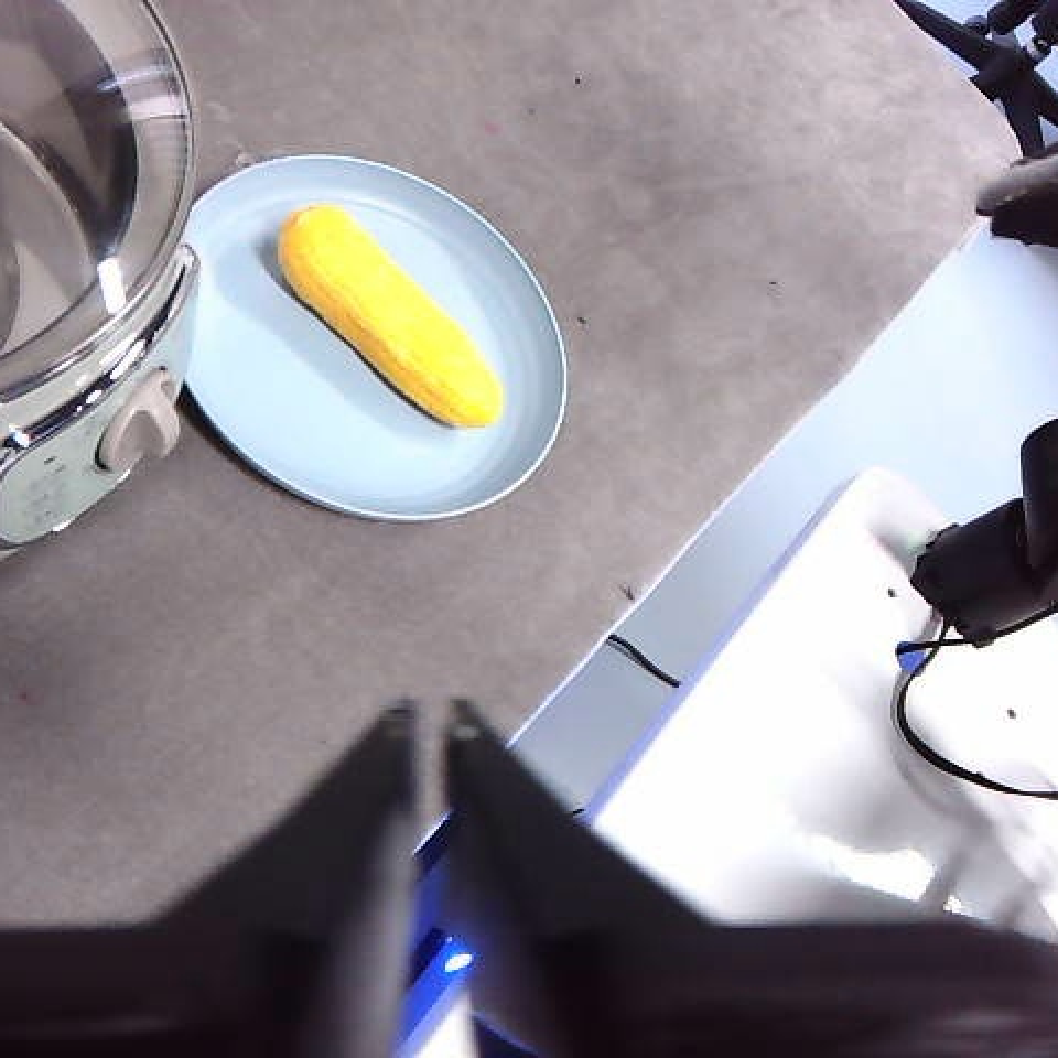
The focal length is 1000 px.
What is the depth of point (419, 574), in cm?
45.5
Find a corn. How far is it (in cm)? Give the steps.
Position in the image: (338, 270)
Opposite edges: (287, 219), (490, 421)
Size in the image = sqrt((490 - 287)^2 + (421 - 219)^2) = 286 px
True size: about 13.6 cm
Distance from the camera = focal length * true size / size in the image = 1000 * 13.6 / 286 = 47.6 cm
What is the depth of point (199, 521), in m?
0.427
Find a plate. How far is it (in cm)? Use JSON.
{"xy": [289, 395], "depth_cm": 46.3}
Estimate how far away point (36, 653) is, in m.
0.383
